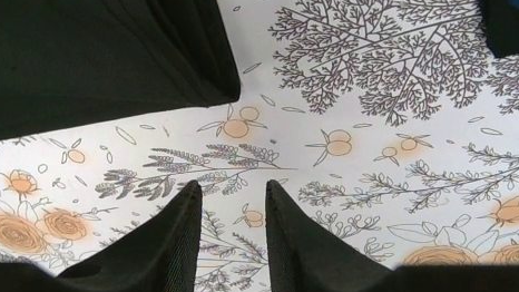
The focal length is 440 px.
the black cloth at pixel (49,1) left/right of gripper ... left
the black cloth at pixel (49,1) depth (cm) ... 16
